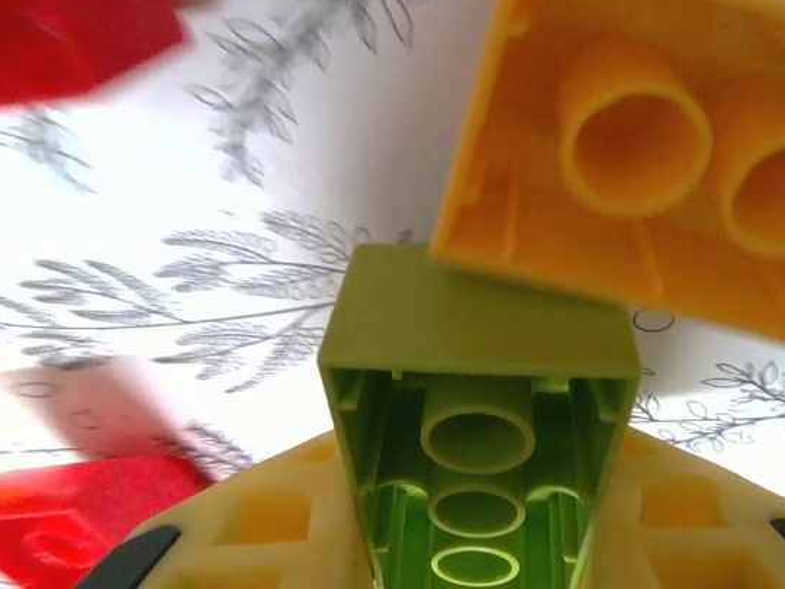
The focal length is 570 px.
How far is the upturned orange lego located at (694, 161) from where the fingertips are? 0.06 metres.
How far is the green lego located at (483, 401) from where the fingertips are? 0.03 metres.
